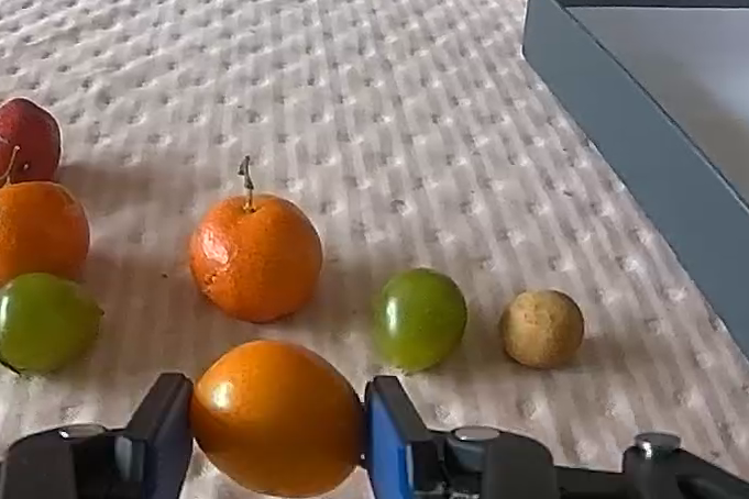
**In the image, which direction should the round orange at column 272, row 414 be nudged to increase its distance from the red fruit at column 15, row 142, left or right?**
Right

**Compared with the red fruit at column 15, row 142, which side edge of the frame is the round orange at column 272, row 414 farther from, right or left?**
Left

